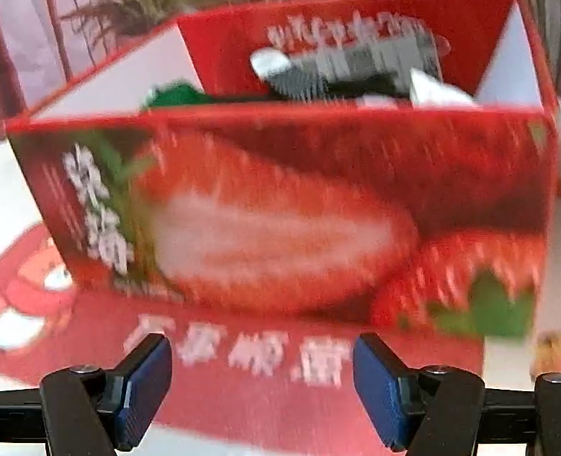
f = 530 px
(1) Estimate the distance between the camera and the box seen at (288, 175).
Solution: 9.6 inches.
(2) Estimate the distance between the camera and the spot at (75, 183).
Solution: 11.9 inches.
(3) Estimate the distance between the camera and the spot at (258, 37).
Solution: 17.5 inches.
(4) Estimate the distance between the camera and the spot at (498, 86).
Solution: 13.1 inches.
(5) Estimate the distance between the camera and the spot at (403, 126).
Solution: 8.3 inches.
(6) Estimate the distance between the camera and the spot at (266, 326).
Solution: 12.0 inches.
